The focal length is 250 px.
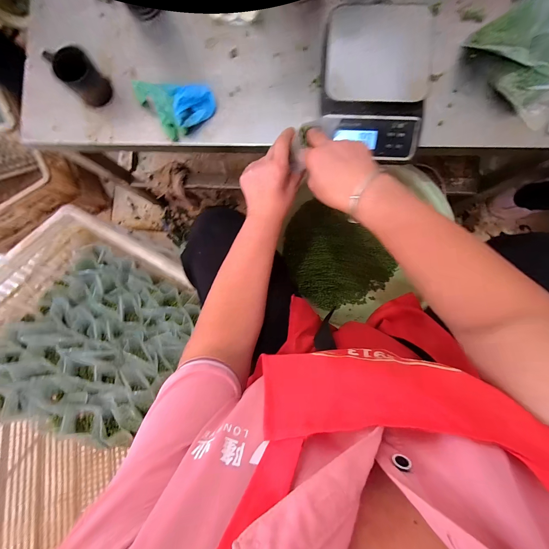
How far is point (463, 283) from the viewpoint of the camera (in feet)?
0.818

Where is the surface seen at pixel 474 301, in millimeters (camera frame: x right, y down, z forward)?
(195, 26, 244)

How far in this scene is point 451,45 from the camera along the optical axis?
0.407m

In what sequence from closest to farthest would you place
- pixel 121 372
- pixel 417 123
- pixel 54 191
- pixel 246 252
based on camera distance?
pixel 246 252
pixel 417 123
pixel 121 372
pixel 54 191

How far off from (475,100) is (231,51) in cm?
40.4

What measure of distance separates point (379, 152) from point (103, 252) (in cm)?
59.3

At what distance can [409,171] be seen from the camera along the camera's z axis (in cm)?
51.7

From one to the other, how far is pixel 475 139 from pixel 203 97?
44.4cm

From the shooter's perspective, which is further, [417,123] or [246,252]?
[417,123]

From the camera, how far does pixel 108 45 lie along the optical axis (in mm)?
435

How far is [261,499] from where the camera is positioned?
0.527 ft

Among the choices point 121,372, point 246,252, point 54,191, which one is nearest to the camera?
point 246,252

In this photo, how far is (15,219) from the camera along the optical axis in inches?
29.66

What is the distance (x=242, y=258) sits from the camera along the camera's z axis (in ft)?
1.085

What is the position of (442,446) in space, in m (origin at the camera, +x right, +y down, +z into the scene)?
(0.112, 0.115, 0.167)

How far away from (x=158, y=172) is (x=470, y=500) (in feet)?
2.540

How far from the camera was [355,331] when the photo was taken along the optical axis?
0.415m

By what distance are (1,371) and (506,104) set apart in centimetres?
95.6

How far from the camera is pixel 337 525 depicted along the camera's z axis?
13.9 cm

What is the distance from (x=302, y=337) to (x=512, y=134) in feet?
1.519

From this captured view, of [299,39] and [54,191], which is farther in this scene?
[54,191]

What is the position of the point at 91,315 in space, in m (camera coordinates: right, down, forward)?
(-0.387, 0.088, 0.531)

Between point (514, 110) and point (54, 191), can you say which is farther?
point (54, 191)
